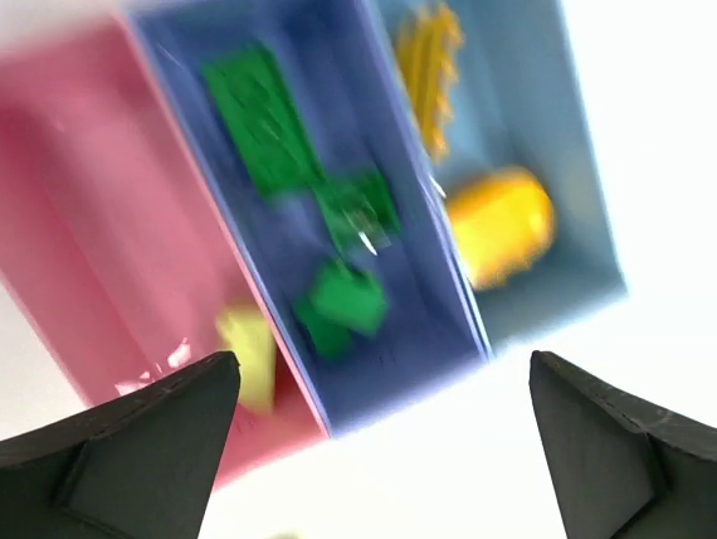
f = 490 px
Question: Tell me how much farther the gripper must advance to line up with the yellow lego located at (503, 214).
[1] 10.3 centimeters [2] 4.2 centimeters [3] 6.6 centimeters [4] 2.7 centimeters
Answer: 1

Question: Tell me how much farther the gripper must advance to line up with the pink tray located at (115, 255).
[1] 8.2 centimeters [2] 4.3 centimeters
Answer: 1

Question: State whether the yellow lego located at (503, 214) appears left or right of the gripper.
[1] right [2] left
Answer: 1

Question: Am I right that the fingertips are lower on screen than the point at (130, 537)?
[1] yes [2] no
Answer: 2

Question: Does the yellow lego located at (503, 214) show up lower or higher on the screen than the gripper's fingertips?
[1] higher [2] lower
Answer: 1

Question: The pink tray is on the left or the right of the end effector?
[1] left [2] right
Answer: 1

